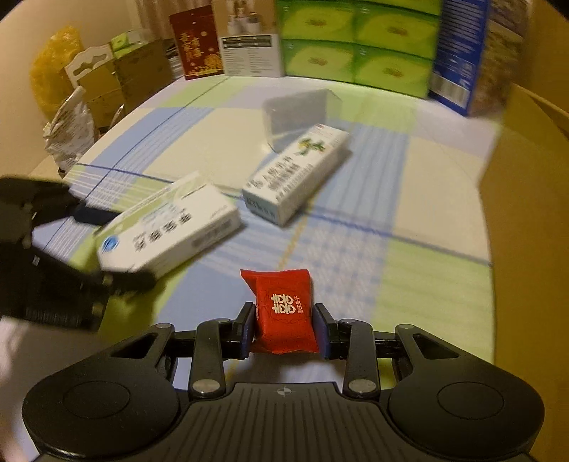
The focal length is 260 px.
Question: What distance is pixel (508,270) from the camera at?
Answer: 14.8 centimeters

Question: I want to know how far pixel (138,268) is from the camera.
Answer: 17.9 centimeters

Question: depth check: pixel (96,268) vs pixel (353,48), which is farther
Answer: Pixel (353,48)

